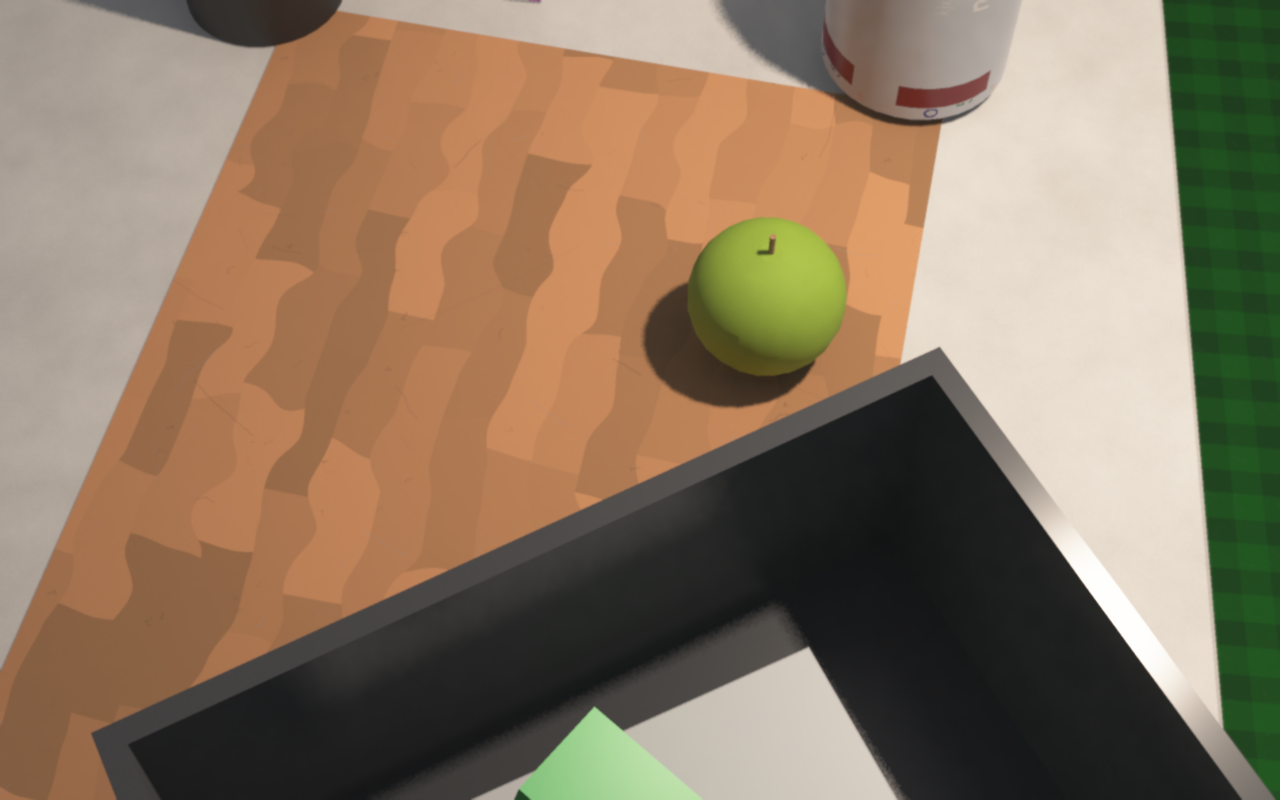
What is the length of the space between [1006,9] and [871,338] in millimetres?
154

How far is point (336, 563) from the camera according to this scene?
0.711 metres

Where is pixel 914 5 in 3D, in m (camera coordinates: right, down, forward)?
(0.115, -0.165, 0.768)

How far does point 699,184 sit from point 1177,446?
234 millimetres

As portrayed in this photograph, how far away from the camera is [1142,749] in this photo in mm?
584

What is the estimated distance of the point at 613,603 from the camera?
635 millimetres

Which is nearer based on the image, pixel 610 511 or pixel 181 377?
pixel 610 511

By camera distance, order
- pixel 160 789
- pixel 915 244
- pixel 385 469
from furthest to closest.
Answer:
pixel 915 244 > pixel 385 469 > pixel 160 789

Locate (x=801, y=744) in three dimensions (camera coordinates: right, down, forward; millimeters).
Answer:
(56, 120, 638)

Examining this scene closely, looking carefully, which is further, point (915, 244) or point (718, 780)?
point (915, 244)

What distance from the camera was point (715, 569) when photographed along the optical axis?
0.654 meters

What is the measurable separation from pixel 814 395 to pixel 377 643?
250 millimetres

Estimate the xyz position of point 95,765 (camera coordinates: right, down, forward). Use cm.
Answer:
(-19.8, 13.3, 66.6)

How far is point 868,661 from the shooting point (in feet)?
2.252

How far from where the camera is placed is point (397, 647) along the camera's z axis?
58.1cm

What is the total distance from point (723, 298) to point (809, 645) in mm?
139

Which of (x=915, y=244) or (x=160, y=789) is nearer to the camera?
(x=160, y=789)

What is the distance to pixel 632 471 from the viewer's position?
2.407 feet

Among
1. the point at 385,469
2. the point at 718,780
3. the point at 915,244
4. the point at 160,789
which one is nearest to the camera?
the point at 160,789

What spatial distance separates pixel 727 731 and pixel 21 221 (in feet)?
1.289

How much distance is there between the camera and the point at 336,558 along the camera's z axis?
28.04 inches

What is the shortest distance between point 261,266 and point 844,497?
11.18 inches

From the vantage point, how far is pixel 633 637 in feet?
2.186
